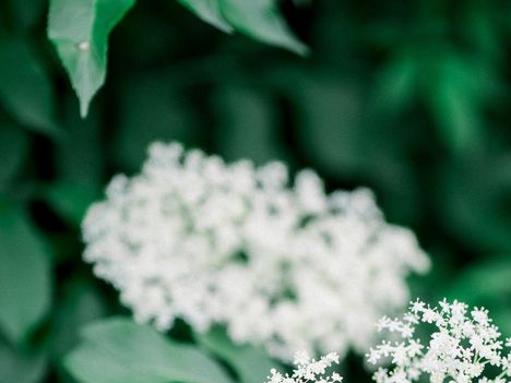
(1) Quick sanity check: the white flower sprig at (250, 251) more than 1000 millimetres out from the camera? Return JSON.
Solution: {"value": false}
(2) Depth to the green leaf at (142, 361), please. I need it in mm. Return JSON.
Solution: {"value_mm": 490}
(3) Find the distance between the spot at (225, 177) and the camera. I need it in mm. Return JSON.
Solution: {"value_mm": 567}
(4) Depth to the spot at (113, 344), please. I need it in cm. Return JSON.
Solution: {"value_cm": 49.2}
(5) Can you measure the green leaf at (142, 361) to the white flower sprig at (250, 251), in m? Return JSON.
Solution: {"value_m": 0.093}
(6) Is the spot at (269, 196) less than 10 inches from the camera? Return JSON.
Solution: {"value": false}
